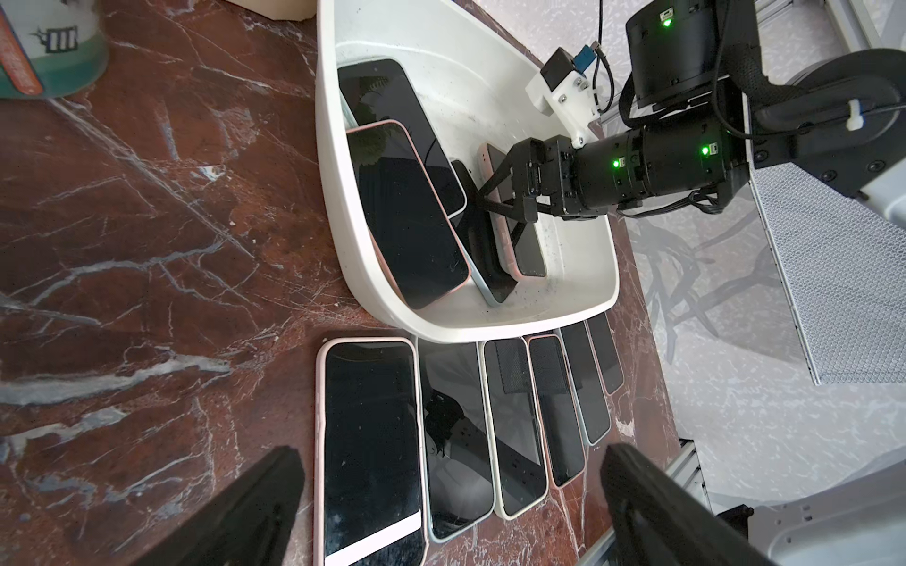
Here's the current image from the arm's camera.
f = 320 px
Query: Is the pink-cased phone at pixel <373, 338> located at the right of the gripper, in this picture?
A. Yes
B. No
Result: B
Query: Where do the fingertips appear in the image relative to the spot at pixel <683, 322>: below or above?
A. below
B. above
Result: A
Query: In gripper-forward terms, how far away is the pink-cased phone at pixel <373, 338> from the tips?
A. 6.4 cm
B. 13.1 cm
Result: B
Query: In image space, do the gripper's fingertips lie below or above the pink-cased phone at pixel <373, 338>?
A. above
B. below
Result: B
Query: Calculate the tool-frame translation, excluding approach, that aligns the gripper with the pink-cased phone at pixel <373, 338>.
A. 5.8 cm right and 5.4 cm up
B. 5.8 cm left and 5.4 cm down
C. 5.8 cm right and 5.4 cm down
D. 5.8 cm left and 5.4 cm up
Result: B
